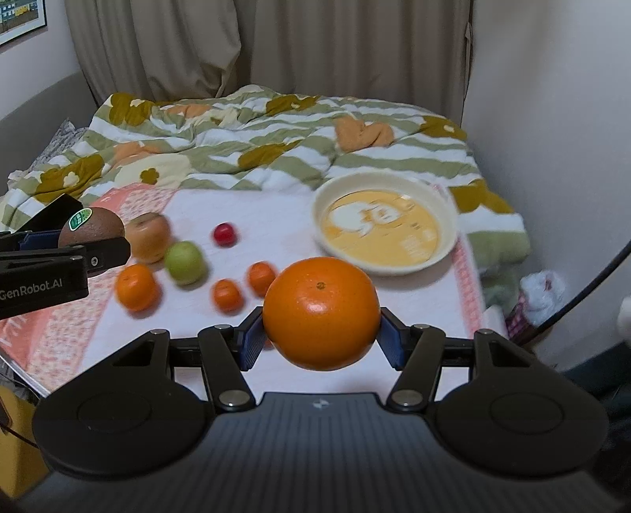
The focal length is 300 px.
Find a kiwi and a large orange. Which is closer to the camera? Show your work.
Kiwi: at (95, 223), depth ≈ 14.8 cm
Large orange: at (320, 307), depth ≈ 11.1 cm
Depths: 11.1 < 14.8
Closer: large orange
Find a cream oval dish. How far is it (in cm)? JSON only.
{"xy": [386, 223], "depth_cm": 40.8}
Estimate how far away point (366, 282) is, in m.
0.12
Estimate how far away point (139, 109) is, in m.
0.99
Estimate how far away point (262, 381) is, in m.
0.26
